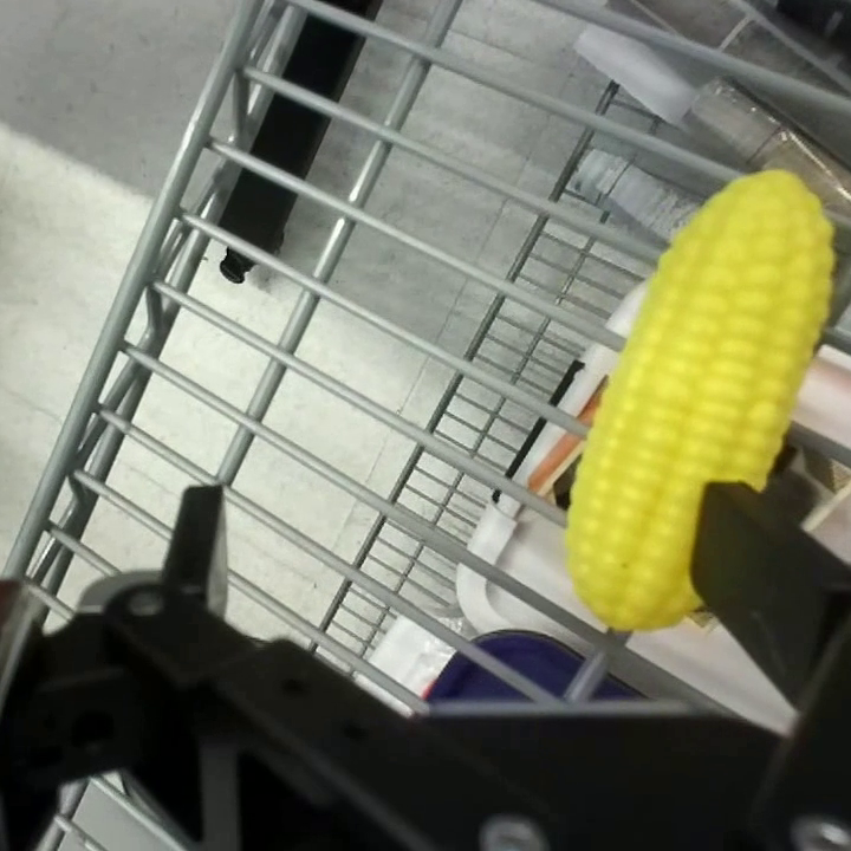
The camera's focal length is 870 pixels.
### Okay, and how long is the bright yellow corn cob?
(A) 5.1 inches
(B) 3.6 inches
(B) 3.6 inches

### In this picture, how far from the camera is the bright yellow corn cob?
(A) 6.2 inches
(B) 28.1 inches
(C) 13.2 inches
(A) 6.2 inches

